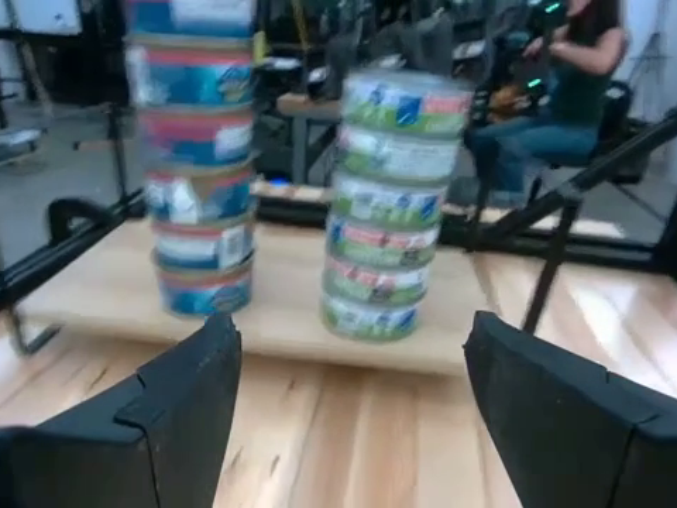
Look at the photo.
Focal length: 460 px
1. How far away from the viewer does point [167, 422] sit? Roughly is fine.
6 cm
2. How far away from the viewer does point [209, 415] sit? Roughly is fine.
8 cm
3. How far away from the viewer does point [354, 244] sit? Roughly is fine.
32 cm
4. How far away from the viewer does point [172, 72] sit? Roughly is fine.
28 cm
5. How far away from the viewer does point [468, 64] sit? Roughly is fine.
44 cm
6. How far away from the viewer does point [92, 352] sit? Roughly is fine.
40 cm
